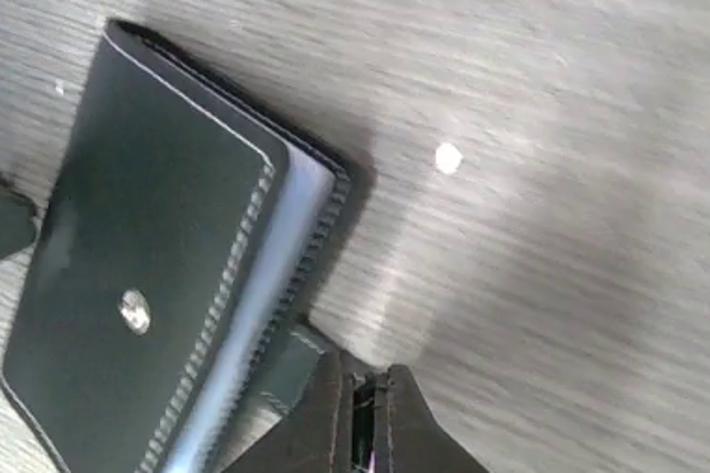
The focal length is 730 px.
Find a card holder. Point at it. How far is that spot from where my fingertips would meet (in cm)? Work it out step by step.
Where the fingertips would meet: at (365, 378), depth ~ 14.9 cm
Card holder: at (196, 211), depth ~ 14.6 cm
Forward = object depth - fingertip depth = 14.6 - 14.9 = -0.3 cm
Right of the fingertips ~ -3.4 cm
Down from the fingertips ~ -3.4 cm
Total distance = sqrt(forward**2 + right**2 + down**2) = sqrt((-0.3)**2 + (-3.4)**2 + (-3.4)**2) = 4.8 cm
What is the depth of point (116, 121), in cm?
15.4
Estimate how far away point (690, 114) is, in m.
0.135
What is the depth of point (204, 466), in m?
0.185
